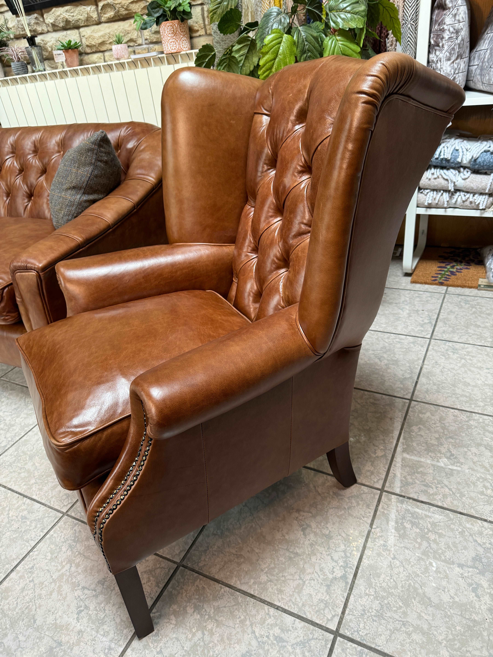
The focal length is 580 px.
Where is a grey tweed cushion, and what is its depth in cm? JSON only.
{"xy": [83, 178], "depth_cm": 204.2}
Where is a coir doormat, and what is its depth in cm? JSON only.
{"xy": [449, 267], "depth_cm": 268.1}
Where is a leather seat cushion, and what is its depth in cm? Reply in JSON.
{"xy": [107, 371], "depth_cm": 127.9}
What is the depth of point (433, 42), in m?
2.241
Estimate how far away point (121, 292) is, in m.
1.641
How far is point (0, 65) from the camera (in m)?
3.544
